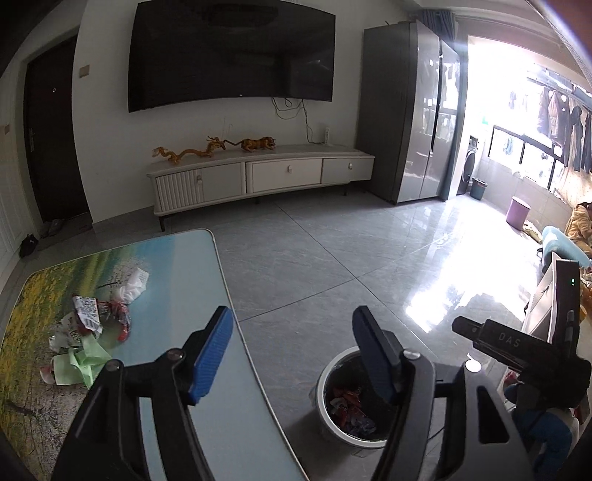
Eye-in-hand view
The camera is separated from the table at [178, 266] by thirty-eight centimetres.
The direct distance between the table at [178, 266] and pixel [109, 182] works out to one hundred forty-eight centimetres.
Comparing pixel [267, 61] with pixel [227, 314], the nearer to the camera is pixel [227, 314].
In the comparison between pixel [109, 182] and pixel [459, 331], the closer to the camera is pixel [459, 331].
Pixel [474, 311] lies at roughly eighty-eight centimetres from the camera.
